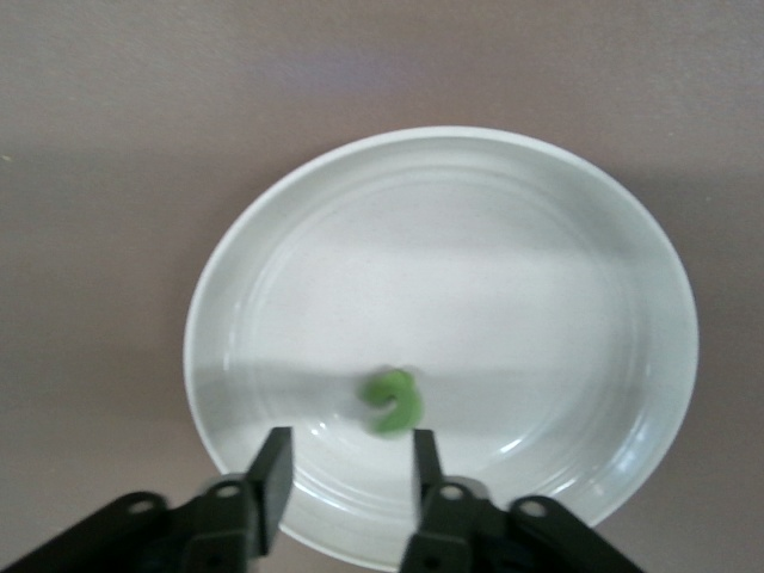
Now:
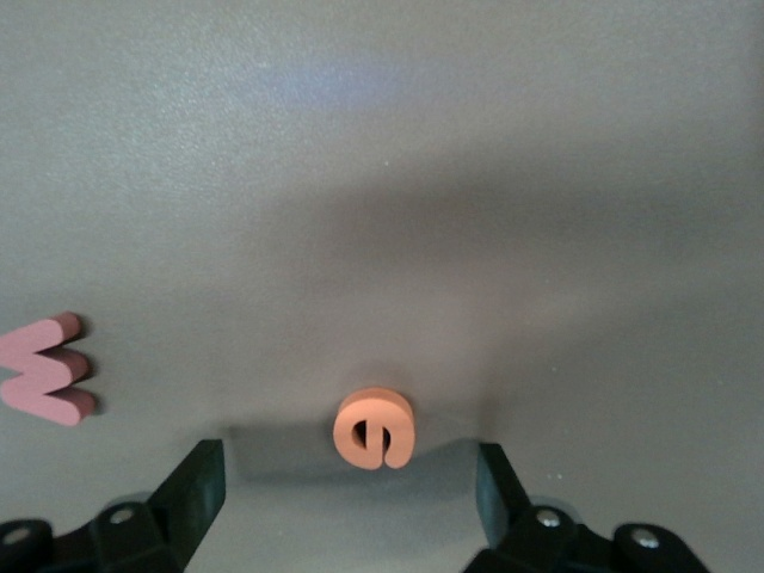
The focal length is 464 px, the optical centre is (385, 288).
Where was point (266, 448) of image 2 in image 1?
out of view
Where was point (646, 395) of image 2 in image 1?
[107, 497]
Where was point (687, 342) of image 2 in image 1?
[130, 474]
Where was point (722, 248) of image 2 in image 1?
[148, 432]
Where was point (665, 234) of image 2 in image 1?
[113, 416]
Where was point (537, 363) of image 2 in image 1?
[38, 464]
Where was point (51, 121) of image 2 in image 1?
out of view
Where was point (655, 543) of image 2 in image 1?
on the gripper
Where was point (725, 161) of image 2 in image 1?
[146, 388]
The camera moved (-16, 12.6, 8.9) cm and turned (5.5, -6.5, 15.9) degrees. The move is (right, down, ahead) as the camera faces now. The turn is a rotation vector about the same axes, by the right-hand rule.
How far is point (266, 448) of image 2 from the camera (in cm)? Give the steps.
In image 1: out of view, so can't triangulate
Estimated depth ≈ 15.4 cm
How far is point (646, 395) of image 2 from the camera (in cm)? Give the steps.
In image 1: (107, 497)
Lens distortion: small
Without the rotation = (107, 497) rotated by (-5.5, 6.5, -15.9) degrees = (233, 603)
Parallax in x = 233 - 646 = -413 px
Pixels from centre = 233 - 385 = -152 px
Depth = (focal length · move right - pixels from centre · move ahead) / parallax = (464 · (-16) - (-152) · 8.9) / (-413) = (-7424 - (-1352.8)) / (-413) = -6071.2 / (-413) = 14.7 cm
